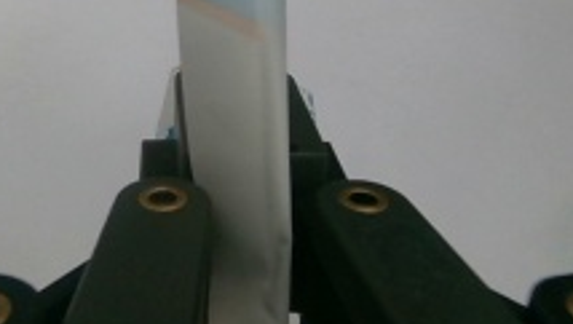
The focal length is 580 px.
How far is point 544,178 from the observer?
28.7 cm

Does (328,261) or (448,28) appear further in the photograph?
(448,28)

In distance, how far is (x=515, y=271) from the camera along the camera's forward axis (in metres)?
0.250

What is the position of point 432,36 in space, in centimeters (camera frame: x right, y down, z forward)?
(7.8, -6.9, 33.0)

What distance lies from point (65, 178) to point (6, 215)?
26mm

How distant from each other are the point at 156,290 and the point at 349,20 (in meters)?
0.277

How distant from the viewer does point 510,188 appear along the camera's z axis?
0.908 feet

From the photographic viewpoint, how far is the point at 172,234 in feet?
0.230

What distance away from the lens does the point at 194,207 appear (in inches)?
3.00

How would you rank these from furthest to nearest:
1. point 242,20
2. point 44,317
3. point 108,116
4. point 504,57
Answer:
1. point 504,57
2. point 108,116
3. point 242,20
4. point 44,317

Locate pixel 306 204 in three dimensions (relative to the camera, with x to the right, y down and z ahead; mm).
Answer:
(2, 6, 82)

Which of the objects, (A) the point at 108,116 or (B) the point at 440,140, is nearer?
(A) the point at 108,116

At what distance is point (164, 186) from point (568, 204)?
0.807 feet

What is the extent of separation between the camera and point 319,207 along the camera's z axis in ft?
0.259

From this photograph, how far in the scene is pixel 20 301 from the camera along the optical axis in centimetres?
6.0

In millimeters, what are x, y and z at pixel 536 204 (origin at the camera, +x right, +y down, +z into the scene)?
(107, 18, 276)

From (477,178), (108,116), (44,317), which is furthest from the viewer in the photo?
(477,178)

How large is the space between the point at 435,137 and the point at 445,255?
218mm

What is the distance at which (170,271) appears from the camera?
6.4 centimetres

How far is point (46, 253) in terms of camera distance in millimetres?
192

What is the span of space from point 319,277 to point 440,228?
7.11 inches

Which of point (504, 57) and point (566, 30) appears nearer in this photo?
point (504, 57)
